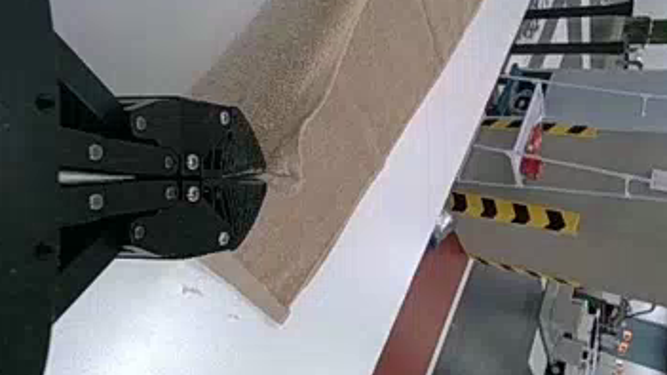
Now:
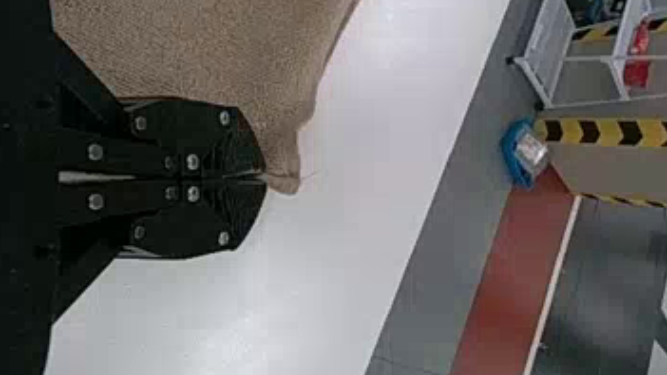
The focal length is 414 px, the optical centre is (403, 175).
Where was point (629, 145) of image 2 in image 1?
[519, 224]
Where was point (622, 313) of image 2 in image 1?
[496, 366]
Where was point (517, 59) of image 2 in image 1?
hidden
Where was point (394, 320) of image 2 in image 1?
hidden
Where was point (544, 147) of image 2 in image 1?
[450, 216]
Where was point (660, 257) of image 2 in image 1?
[531, 314]
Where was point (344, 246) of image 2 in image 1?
[353, 343]
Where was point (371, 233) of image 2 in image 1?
[368, 332]
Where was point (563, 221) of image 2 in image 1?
[457, 281]
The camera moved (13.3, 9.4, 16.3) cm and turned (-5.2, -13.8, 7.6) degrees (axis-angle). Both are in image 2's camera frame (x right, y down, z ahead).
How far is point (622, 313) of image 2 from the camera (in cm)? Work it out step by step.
Same point in image 1: (496, 366)
Lens distortion: small
Without the rotation = (496, 366) rotated by (5.2, 13.8, -7.6) degrees = (627, 316)
Parallax in x = 627 − 622 = 5 px, too small to triangulate
Estimated depth ≈ 401.5 cm
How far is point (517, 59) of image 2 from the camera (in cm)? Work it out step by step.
Same point in image 1: hidden, so can't triangulate
Estimated depth ≈ 201.2 cm
